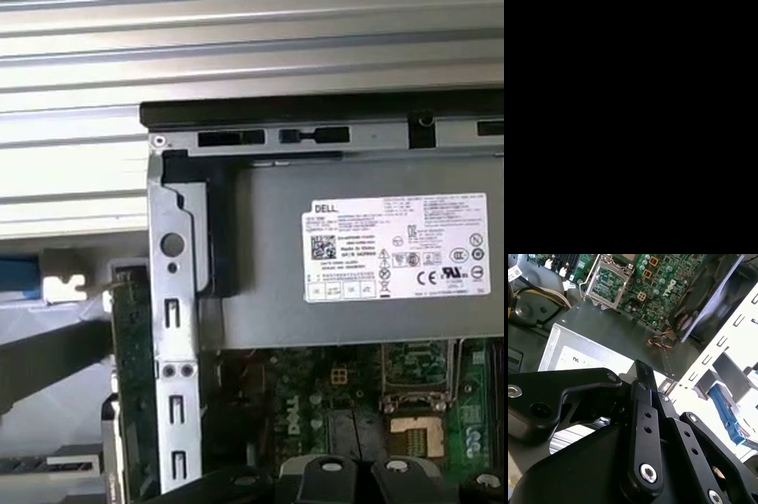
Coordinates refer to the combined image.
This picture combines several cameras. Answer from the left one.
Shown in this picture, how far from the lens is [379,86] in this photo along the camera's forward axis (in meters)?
0.369

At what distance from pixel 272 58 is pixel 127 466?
0.924 ft

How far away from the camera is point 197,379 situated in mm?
211

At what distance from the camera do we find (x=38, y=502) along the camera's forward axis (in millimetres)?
390

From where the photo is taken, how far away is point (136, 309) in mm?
335

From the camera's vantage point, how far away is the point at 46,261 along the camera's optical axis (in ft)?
1.174

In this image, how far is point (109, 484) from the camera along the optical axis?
1.022 feet

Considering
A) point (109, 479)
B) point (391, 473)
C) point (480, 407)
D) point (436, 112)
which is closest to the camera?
point (391, 473)

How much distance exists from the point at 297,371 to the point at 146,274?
0.391 feet

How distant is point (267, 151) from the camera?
8.43 inches

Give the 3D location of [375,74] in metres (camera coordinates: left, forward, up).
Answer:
(-0.087, 0.369, 0.125)

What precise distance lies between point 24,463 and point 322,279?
282 mm

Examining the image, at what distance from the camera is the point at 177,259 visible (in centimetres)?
21.2

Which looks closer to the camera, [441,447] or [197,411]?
[197,411]

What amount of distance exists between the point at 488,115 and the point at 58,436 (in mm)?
350

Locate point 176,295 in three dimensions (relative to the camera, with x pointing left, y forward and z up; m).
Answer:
(0.029, 0.212, -0.017)

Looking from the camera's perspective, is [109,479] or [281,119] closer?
[281,119]
